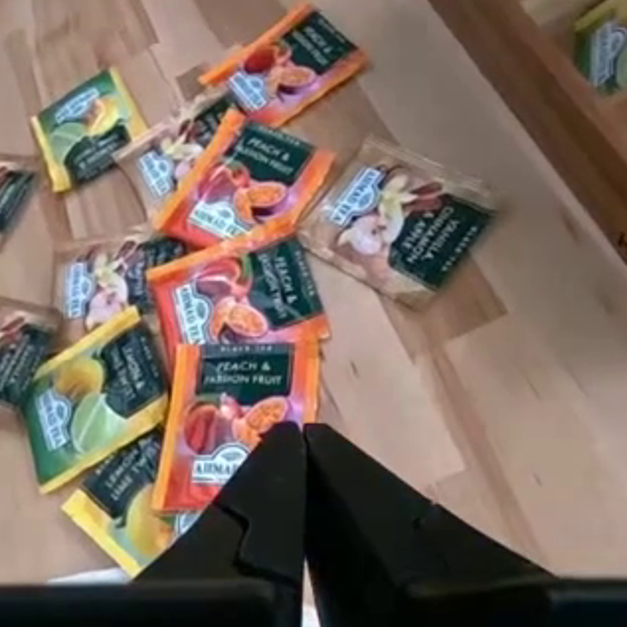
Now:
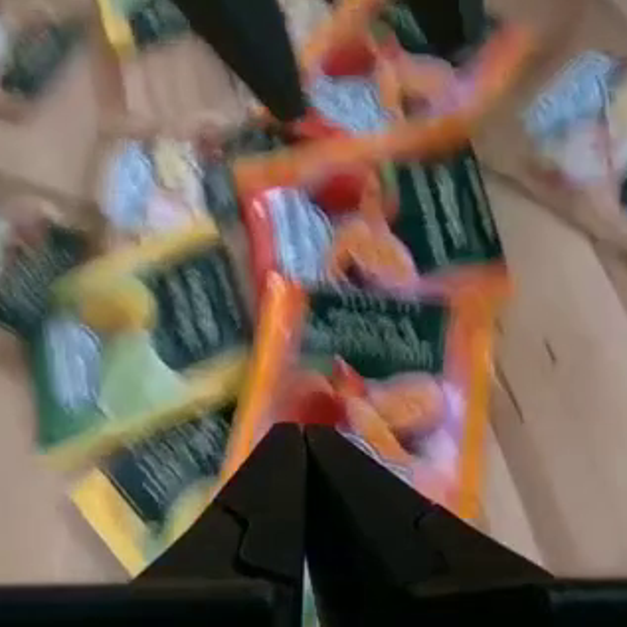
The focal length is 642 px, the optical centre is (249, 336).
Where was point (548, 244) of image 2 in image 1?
[350, 298]
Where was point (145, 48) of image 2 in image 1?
[81, 190]
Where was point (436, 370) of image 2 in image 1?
[286, 393]
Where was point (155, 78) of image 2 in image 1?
[90, 210]
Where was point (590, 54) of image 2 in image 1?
[367, 170]
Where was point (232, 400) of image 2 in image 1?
[160, 430]
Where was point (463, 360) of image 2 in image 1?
[302, 383]
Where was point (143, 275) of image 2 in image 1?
[95, 354]
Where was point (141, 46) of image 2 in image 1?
[78, 188]
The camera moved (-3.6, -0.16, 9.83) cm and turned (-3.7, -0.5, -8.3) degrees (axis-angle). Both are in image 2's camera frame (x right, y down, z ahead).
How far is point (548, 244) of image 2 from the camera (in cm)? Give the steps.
In image 1: (350, 298)
Lens distortion: small
Without the rotation = (350, 298) rotated by (3.7, 0.5, 8.3) degrees = (364, 272)
Disparity in x = 364 - 548 = -184 px
Pixels from centre = 364 - 249 = 115 px
Depth = (focal length * move right - pixels from centre * move ahead) / disparity = (642 * (-3.6) - 115 * 9.83) / (-184) = (-2311.2 - 1130.45) / (-184) = -3441.65 / (-184) = 18.7 cm
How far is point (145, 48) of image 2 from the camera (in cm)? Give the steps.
In image 1: (81, 190)
Lens distortion: small
Without the rotation = (81, 190) rotated by (3.7, 0.5, 8.3) degrees = (110, 123)
Disparity in y = 123 - 48 = 75 px
Pixels from centre = 123 - 336 = -213 px
Depth = (focal length * move down - pixels from centre * move ahead) / disparity = (642 * (-0.16) - (-213) * 9.83) / 75 = (-102.72 - (-2093.79)) / 75 = 1991.07 / 75 = 26.5 cm
